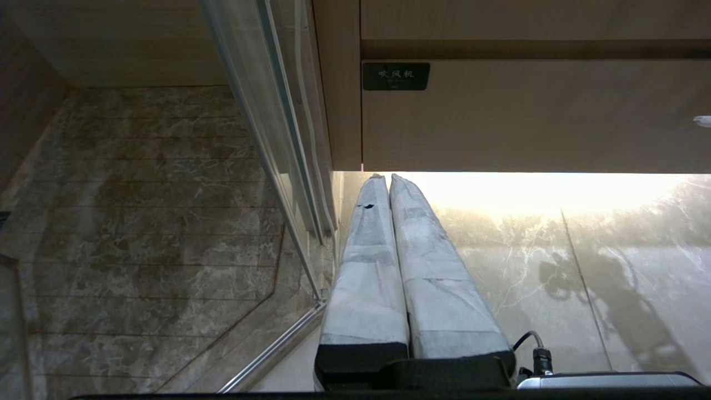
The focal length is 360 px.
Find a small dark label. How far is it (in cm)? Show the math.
Location: (386, 75)
Endpoints: (362, 76), (427, 76)
Size in pixels = 427 - 362 = 65 px
Physical size: about 9.2 cm
Distance from the camera = focal length * physical size / size in pixels = 360 * 9.2 / 65 = 51.0 cm
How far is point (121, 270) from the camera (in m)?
0.771
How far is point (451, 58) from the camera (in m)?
0.492
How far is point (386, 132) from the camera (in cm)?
61.0
